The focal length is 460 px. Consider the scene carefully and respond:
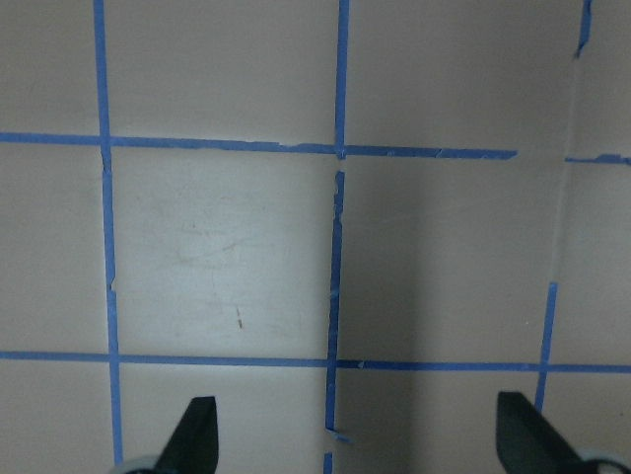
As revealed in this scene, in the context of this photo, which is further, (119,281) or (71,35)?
(119,281)

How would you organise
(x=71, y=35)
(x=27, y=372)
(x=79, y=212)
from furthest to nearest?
(x=27, y=372) > (x=79, y=212) > (x=71, y=35)

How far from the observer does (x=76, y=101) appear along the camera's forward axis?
45.2cm

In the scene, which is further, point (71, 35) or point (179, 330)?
point (179, 330)

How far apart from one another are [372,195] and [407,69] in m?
0.128

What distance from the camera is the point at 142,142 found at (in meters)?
0.462

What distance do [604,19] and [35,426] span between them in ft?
2.468

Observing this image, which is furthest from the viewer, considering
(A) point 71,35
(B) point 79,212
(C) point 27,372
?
(C) point 27,372

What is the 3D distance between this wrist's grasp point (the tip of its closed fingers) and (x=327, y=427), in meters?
0.404

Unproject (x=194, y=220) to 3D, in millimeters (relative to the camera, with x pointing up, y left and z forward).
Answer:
(16, 131, 479)

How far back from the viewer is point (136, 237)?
1.582 feet

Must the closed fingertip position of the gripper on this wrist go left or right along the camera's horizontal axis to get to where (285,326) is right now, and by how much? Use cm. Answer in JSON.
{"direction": "left", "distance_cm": 5.0}

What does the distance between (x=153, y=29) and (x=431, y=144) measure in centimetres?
29.5

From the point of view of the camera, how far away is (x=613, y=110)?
1.506 ft

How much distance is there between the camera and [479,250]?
19.24 inches

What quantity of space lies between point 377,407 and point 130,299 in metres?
0.303

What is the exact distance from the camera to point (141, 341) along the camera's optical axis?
1.664 feet

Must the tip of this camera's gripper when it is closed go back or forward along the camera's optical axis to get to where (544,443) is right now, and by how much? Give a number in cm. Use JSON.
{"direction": "back", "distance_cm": 4.6}

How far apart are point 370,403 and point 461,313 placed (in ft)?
0.484

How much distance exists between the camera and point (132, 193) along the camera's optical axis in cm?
47.2

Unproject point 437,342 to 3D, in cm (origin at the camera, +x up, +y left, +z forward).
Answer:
(-11.9, -13.1, 51.1)

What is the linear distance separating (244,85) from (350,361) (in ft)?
1.040

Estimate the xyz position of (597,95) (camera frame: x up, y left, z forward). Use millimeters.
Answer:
(141, -279, 456)

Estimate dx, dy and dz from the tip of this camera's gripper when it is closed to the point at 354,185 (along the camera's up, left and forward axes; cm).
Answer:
(11.1, -2.4, 31.2)

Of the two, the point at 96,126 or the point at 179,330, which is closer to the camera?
the point at 96,126

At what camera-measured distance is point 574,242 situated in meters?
0.488

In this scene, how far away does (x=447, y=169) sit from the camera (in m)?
0.470
